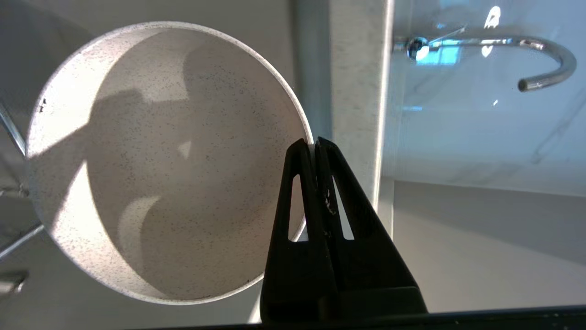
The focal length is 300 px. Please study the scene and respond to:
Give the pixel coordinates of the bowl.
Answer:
(165, 160)

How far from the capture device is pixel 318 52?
0.228 metres
